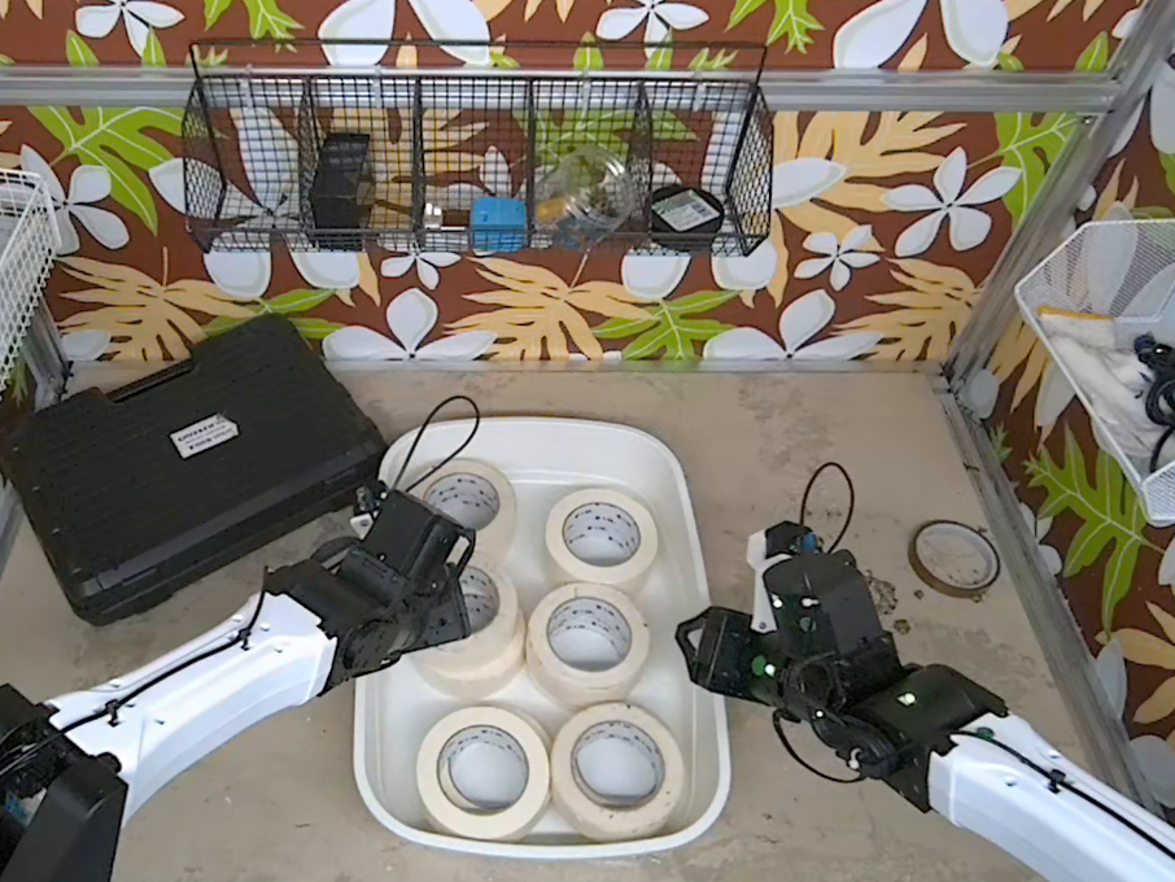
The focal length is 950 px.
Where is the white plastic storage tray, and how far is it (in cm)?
(579, 711), 86.8 cm
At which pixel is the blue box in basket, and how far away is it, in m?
(499, 222), 0.969 m
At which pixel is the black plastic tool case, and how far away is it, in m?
(167, 474), 1.051 m
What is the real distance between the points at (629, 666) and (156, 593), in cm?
48.1
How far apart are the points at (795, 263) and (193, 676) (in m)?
0.915
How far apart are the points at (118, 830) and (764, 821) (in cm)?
63.1
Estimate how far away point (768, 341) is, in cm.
125.8
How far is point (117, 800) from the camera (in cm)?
43.9
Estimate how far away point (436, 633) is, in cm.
79.7
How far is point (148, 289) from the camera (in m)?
1.189
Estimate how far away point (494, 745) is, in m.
0.870
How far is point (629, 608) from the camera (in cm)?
92.8
